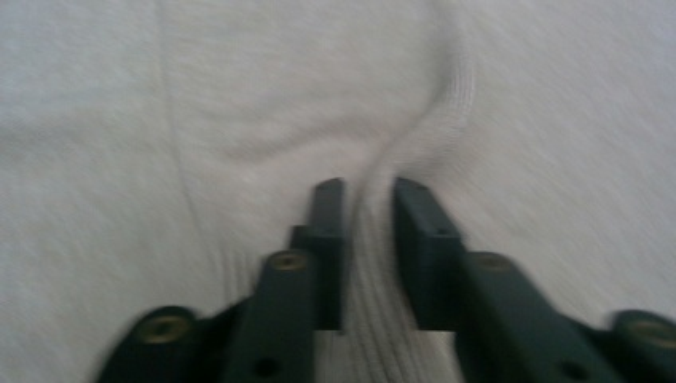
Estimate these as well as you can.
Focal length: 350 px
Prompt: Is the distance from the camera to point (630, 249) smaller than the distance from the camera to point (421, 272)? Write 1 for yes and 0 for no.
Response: 0

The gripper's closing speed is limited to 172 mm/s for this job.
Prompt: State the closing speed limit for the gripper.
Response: The closing speed limit is 172 mm/s.

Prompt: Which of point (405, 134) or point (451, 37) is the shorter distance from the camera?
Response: point (405, 134)

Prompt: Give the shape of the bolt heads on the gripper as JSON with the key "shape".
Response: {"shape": "round"}

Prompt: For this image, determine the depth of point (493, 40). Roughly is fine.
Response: roughly 143 millimetres

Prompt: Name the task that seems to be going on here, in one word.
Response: Folding

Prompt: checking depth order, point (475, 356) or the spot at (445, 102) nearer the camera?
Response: point (475, 356)

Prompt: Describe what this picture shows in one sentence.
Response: A black two-fingered gripper is positioned around a raised, ribbed fold in a pale grey fabric that fills the view.

